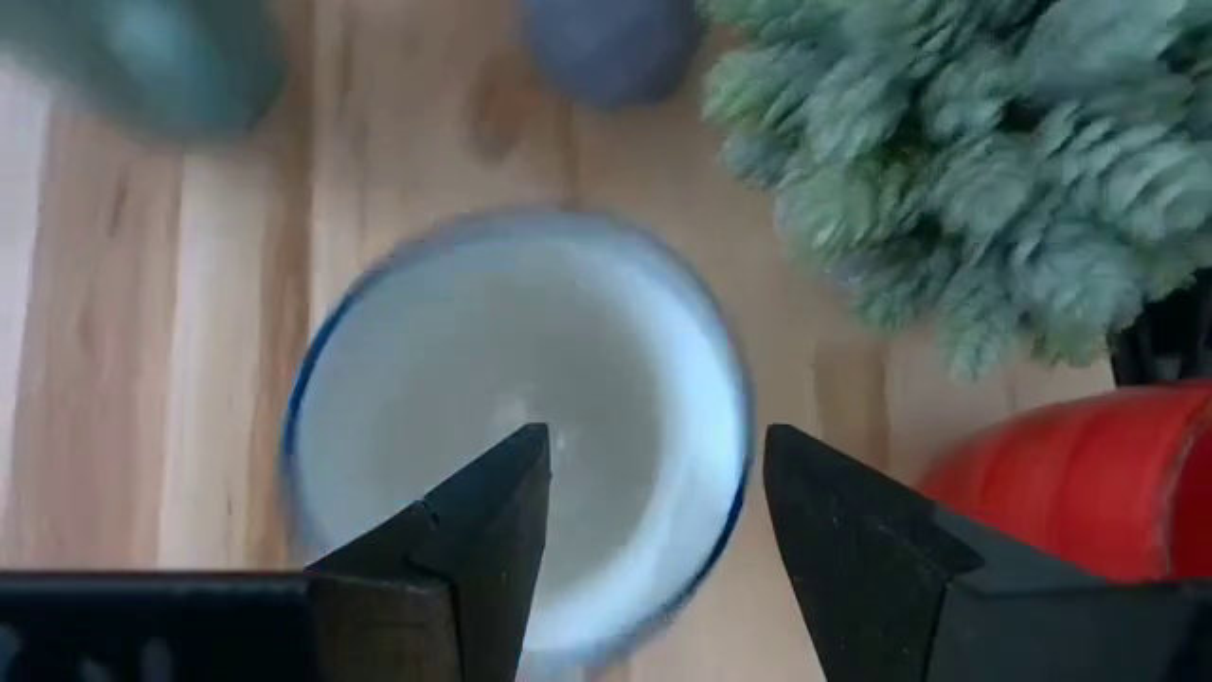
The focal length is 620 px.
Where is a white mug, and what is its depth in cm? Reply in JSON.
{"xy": [533, 319], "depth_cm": 11.9}
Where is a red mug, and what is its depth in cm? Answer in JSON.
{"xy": [1084, 476], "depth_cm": 14.7}
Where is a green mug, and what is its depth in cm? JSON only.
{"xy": [175, 63], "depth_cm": 14.7}
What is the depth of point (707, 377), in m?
0.118
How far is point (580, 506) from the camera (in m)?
0.118
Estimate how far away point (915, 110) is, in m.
0.140
